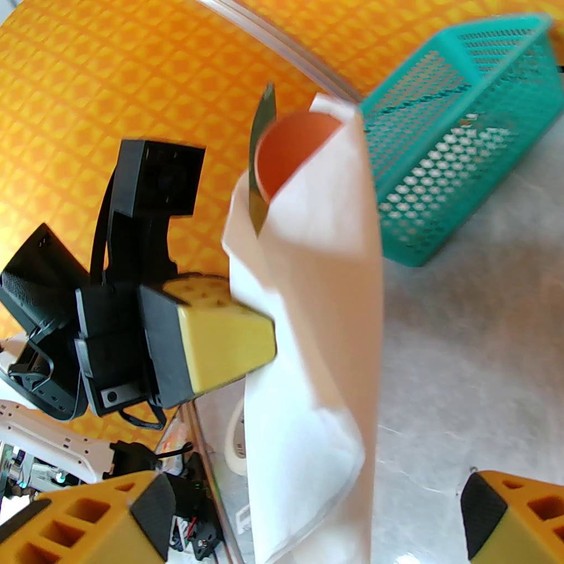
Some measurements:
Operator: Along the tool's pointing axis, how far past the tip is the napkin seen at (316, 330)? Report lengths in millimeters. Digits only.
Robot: 50
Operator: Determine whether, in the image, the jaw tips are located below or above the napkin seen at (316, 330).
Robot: below
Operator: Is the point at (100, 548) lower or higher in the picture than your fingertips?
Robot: lower
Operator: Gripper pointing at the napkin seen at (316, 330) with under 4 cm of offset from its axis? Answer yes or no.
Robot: yes
